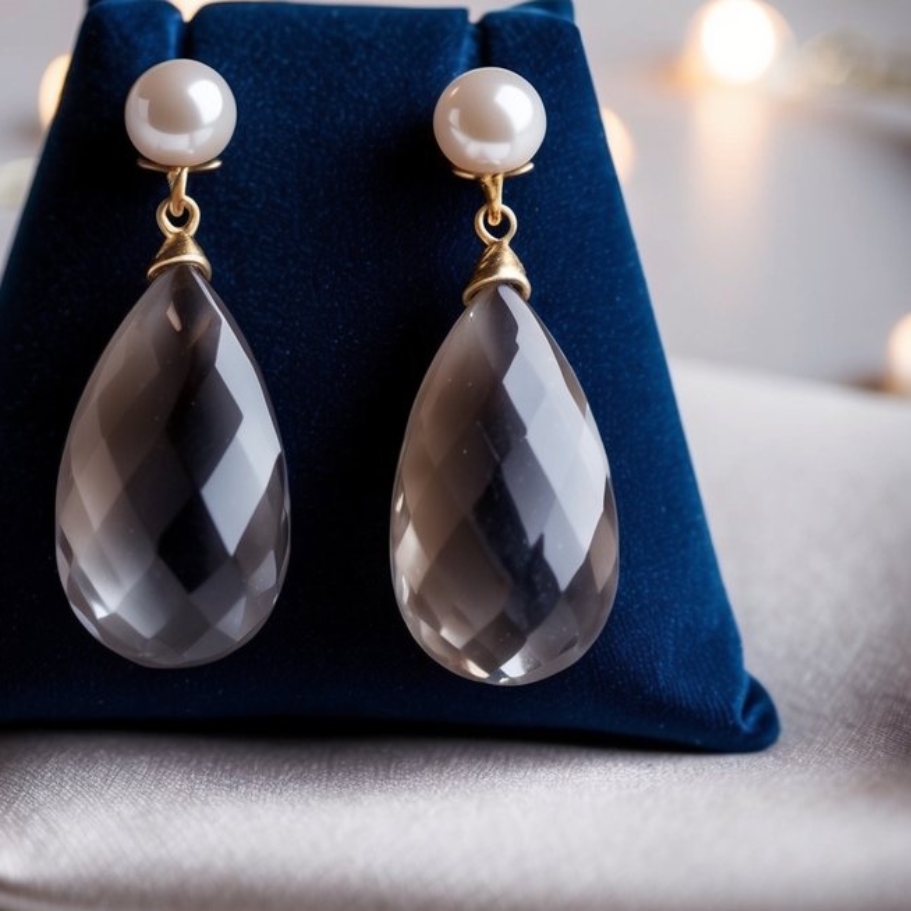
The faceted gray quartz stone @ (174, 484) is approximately 1.8 centimetres in width.
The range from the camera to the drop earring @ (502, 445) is 18.6 centimetres.
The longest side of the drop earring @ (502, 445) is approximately 4.8 centimetres.
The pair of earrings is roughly 4.2 centimetres across.
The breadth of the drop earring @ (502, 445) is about 1.5 centimetres.
